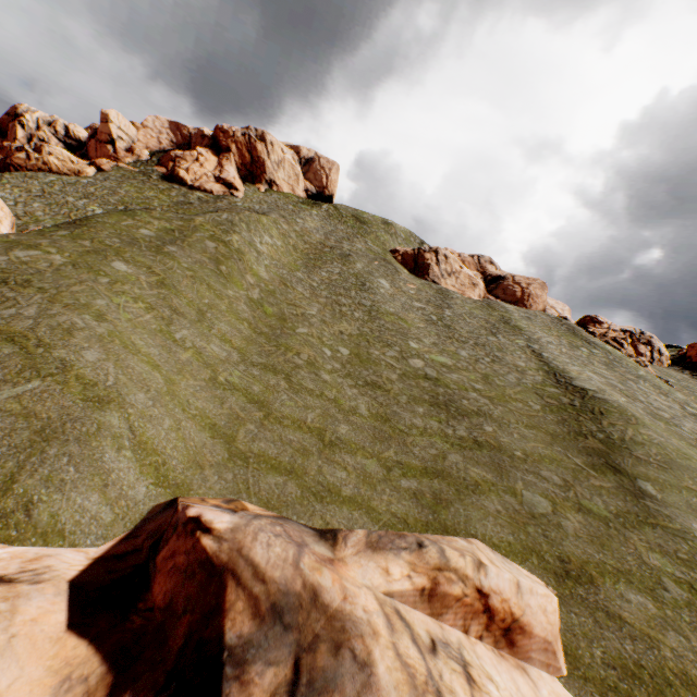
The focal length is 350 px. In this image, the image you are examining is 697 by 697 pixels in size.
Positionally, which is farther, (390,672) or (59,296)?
(59,296)

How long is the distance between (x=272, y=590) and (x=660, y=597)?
13052mm

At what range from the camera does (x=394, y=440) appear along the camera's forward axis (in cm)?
1764

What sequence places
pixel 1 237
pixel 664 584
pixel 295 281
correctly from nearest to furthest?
1. pixel 664 584
2. pixel 1 237
3. pixel 295 281

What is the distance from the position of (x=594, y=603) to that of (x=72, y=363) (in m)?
18.7

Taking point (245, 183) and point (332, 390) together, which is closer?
point (332, 390)

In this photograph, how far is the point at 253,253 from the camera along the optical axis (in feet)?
104

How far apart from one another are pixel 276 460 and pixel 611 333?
48975mm

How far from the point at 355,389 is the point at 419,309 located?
822 inches

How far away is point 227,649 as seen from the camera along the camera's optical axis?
5840 mm

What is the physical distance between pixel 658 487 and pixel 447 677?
16.8 metres

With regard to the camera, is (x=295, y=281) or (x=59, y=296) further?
(x=295, y=281)

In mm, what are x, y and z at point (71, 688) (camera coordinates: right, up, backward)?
(-4679, -5745, -5883)

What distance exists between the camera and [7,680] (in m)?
5.69

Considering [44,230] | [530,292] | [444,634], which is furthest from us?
[530,292]

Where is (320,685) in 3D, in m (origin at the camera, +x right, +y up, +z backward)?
(-0.45, -5.46, -5.64)

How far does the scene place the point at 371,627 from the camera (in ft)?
21.8

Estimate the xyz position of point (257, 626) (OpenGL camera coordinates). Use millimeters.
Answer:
(-1624, -4968, -6223)

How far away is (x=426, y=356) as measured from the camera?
27922mm

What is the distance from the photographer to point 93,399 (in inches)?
440

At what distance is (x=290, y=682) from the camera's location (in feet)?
19.0

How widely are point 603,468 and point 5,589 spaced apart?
22.3m

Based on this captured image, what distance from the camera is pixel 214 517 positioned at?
752 cm
